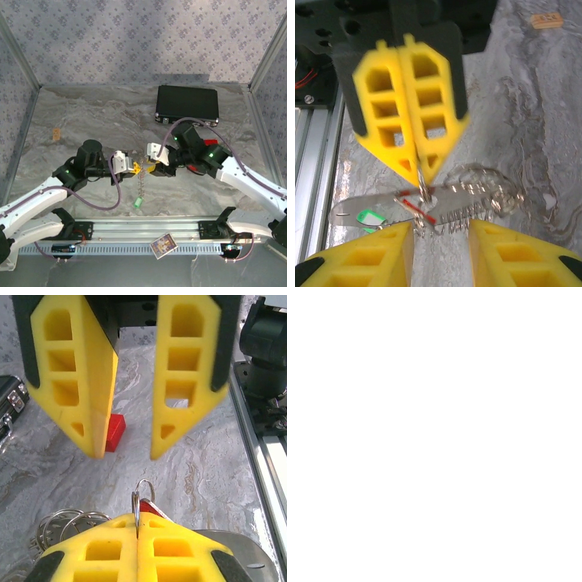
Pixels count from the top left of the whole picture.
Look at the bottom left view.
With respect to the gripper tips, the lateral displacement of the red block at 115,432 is 3.3 cm to the left.
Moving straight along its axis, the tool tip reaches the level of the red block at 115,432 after 27.6 cm.
